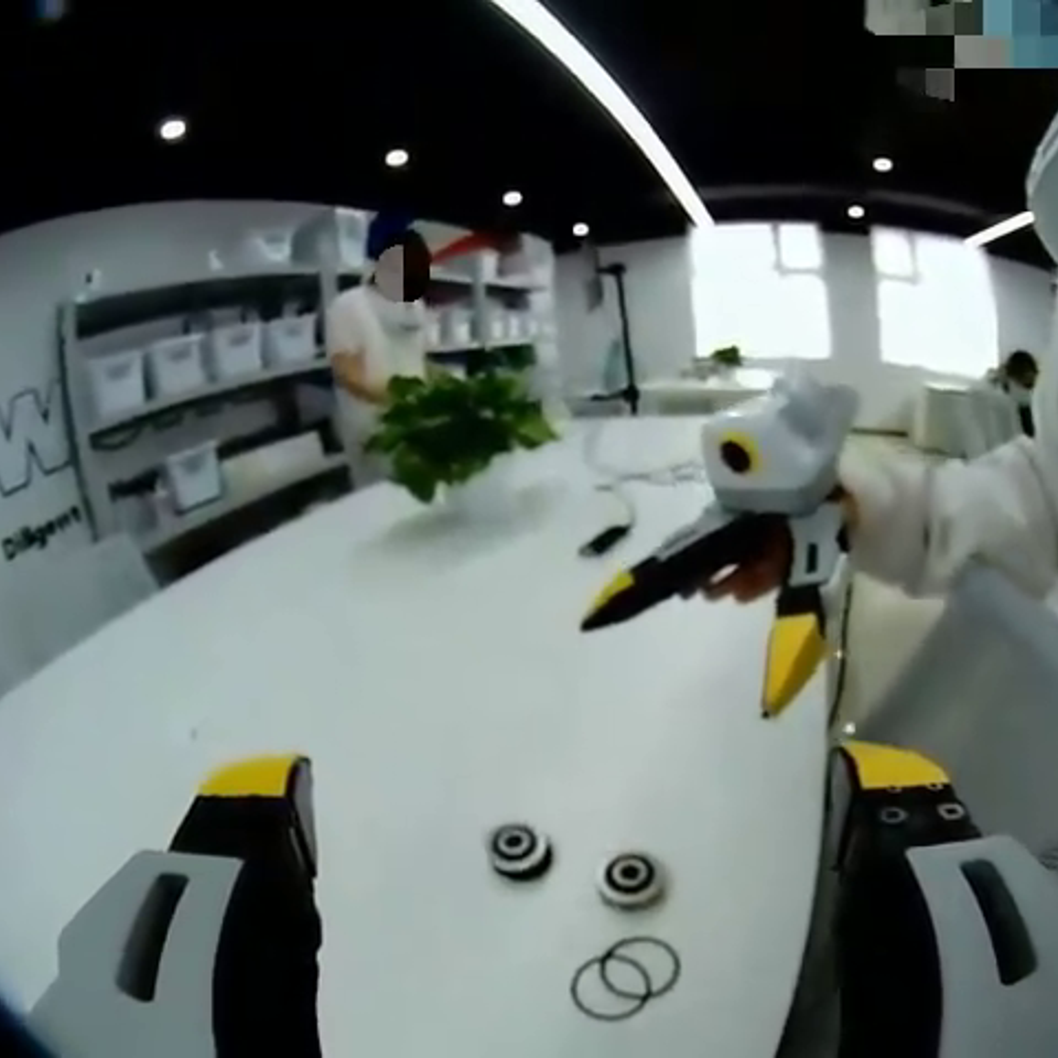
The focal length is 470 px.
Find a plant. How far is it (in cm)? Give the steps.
Pixel: (446, 428)
Edge pixels: (383, 454), (521, 384)
Span in pixels = √((521 − 383)² + (454 − 384)²) = 155 px
Physical span ≈ 28.0 cm
Depth = focal length × physical span / span in pixels = 470 × 28.0 / 155 = 84.9 cm
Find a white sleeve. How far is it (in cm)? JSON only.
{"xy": [935, 501], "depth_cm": 26.2}
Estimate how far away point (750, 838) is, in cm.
25.9
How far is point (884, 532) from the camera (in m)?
0.27
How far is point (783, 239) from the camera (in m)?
4.03
